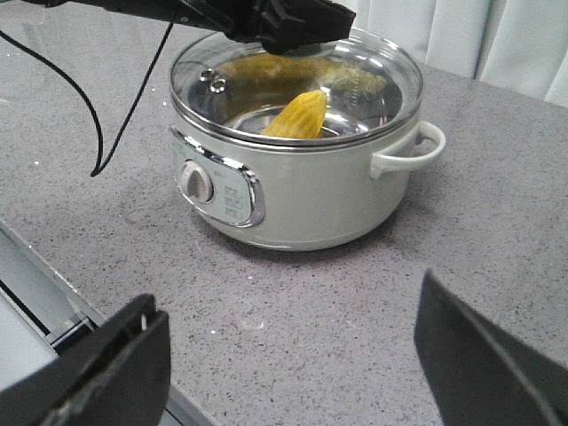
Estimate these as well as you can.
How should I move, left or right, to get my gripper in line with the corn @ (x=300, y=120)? Right
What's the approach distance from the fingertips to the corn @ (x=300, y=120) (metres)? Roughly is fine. 0.35 metres
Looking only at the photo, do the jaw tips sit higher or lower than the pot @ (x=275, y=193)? Lower
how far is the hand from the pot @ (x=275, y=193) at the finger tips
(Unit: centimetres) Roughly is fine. 24 centimetres
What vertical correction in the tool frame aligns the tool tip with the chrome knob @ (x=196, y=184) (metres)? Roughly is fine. Down 0.05 metres
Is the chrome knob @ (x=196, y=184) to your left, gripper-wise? Yes
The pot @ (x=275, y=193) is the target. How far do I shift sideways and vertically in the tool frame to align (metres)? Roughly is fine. Left 0.01 metres, down 0.05 metres
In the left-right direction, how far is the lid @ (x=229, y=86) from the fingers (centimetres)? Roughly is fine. Left 6 centimetres
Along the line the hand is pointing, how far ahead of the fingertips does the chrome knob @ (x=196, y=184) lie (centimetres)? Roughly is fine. 26 centimetres
